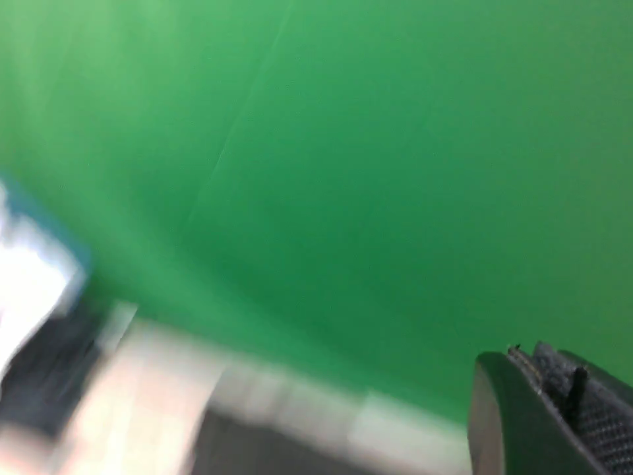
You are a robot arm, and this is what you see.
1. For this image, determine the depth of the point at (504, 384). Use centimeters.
That's 10.0 centimeters.
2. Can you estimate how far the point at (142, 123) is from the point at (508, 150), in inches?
Somewhere around 12.3 inches.
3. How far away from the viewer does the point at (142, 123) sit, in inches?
20.4 inches.
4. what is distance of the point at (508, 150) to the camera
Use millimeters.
498 millimeters.
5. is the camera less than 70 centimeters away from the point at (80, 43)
Yes
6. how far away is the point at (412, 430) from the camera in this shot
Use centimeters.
I'd estimate 59.1 centimeters.
